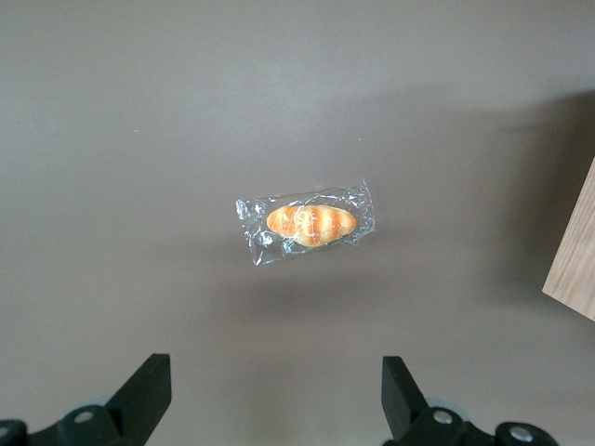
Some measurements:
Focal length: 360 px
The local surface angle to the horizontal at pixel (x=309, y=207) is 62°.
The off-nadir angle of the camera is 9°.
